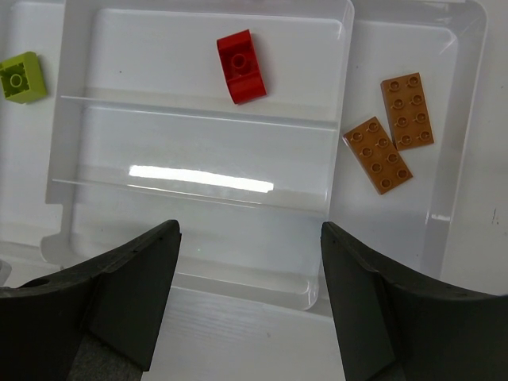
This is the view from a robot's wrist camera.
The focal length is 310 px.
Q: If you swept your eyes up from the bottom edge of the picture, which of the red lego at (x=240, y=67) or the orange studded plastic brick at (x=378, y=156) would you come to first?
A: the orange studded plastic brick
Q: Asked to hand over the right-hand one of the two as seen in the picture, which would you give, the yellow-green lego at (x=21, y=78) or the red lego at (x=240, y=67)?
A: the red lego
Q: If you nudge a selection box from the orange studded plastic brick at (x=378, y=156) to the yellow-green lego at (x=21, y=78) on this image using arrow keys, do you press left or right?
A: left
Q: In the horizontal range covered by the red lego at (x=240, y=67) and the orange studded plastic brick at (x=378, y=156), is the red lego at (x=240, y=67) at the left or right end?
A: left
